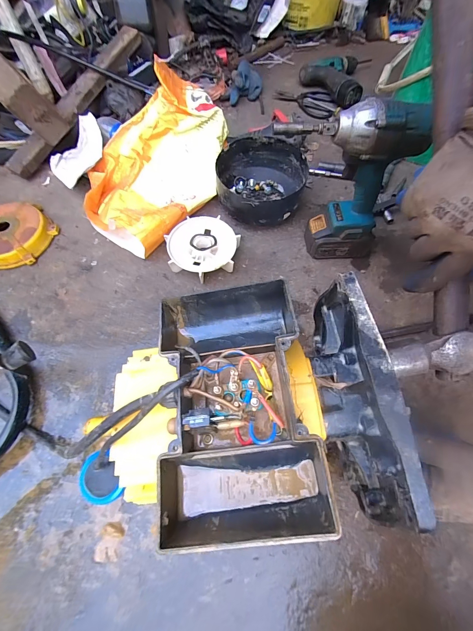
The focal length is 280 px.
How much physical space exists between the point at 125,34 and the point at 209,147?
0.43 m

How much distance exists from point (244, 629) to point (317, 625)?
8.5 centimetres

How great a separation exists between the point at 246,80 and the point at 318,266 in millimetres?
614

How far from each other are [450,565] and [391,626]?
0.10 metres

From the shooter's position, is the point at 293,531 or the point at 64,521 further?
the point at 64,521

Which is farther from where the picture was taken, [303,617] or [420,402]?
[420,402]

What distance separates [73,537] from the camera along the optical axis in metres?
0.35

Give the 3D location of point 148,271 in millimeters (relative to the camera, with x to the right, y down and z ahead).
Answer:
(-166, -83, 528)

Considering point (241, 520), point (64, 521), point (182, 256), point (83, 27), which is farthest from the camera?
point (83, 27)

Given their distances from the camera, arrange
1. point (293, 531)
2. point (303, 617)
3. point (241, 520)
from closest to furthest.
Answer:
point (293, 531) → point (241, 520) → point (303, 617)

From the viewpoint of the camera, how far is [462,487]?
0.829 ft

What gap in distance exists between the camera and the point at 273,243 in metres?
0.56

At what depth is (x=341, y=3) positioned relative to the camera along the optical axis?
95.4cm

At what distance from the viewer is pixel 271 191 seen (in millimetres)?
612

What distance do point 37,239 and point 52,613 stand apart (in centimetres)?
55.9

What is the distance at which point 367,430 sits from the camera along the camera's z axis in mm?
261

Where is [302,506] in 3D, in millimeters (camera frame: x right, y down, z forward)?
(52, 151, 220)

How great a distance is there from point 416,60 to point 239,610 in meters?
0.93

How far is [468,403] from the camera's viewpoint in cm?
42.1

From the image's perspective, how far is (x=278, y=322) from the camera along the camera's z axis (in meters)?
0.29

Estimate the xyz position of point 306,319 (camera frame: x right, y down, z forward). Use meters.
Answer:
(0.123, 0.007, 0.487)

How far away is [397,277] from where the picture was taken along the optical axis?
0.52 meters

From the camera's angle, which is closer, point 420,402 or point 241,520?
point 241,520
